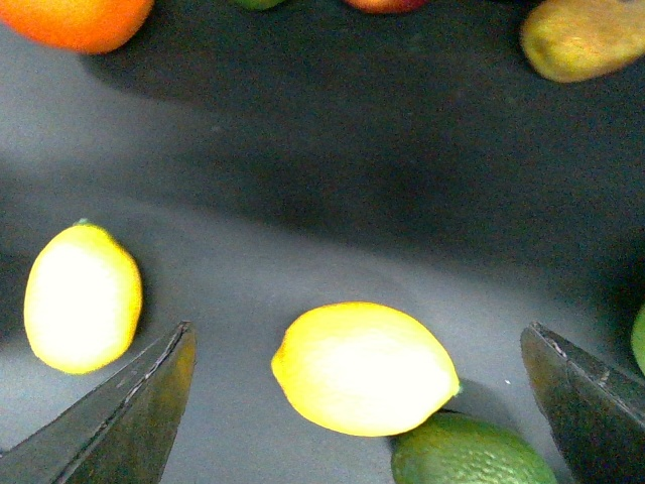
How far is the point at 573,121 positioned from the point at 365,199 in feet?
0.447

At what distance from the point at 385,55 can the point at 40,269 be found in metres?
0.233

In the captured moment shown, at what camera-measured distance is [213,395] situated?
9.51 inches

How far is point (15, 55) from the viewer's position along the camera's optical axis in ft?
0.875

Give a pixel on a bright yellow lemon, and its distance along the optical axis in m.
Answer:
[363, 368], 0.186 m

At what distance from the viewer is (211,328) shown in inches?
9.63

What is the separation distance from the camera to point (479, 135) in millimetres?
245

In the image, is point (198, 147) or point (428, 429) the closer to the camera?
point (428, 429)

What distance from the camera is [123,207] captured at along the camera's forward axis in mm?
254

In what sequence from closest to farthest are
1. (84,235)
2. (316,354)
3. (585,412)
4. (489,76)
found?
(585,412) → (316,354) → (84,235) → (489,76)

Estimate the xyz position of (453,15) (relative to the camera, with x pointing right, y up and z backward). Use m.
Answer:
(0.083, 0.147, -0.252)

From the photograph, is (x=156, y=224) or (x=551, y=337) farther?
(x=156, y=224)

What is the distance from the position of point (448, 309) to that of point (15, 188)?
0.939 ft

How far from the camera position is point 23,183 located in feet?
0.850

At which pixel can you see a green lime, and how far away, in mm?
[469, 455], 192 mm

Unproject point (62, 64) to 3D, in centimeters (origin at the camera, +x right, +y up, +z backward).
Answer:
(-17.3, 12.2, -26.4)

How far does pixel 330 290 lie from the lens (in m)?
0.242

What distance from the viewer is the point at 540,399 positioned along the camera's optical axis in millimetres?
93

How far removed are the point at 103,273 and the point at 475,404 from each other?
22.1cm

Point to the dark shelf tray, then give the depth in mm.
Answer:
[333, 193], 247 mm
